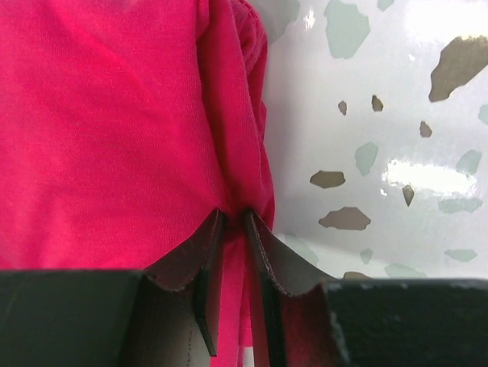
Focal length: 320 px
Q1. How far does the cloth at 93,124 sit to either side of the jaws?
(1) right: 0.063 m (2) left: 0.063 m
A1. 2

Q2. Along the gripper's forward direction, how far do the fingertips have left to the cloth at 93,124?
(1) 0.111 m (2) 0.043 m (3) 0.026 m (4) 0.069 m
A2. 3

